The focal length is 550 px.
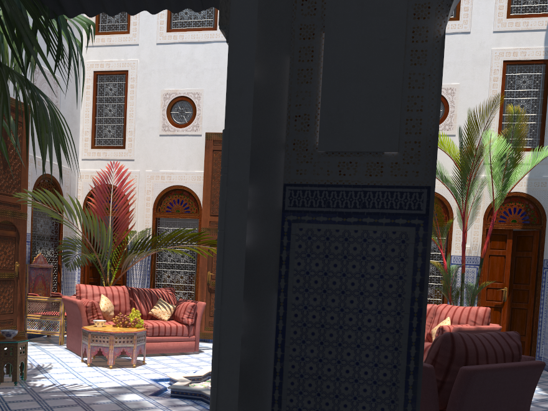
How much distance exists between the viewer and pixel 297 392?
1764 mm

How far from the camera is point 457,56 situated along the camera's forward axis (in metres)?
6.44

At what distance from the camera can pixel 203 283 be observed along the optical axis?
6530 mm

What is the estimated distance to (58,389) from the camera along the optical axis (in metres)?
3.64

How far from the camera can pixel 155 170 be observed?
6945 millimetres

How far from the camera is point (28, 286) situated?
5873mm

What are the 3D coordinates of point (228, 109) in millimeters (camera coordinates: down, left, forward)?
(-269, 130, 1629)

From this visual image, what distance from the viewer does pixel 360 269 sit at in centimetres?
178

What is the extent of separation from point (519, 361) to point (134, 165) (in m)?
5.49

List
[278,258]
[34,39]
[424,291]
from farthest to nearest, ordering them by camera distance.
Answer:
[34,39] → [278,258] → [424,291]

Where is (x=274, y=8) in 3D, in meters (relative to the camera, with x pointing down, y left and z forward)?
(-0.64, 0.00, 1.96)

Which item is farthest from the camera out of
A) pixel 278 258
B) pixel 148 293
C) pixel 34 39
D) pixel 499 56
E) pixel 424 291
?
pixel 499 56

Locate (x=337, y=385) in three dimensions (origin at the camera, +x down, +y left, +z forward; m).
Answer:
(0.59, -0.21, 1.74)

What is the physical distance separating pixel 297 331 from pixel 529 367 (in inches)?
50.8

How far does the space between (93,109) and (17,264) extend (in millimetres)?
2425

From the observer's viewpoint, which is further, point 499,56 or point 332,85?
point 499,56

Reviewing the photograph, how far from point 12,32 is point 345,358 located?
6.53ft

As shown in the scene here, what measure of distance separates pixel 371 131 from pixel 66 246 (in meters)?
5.48

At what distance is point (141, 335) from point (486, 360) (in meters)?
3.26

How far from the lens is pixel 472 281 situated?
607cm

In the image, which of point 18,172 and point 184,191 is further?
point 184,191

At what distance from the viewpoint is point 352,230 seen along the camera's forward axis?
180cm

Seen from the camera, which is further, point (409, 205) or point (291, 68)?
point (291, 68)
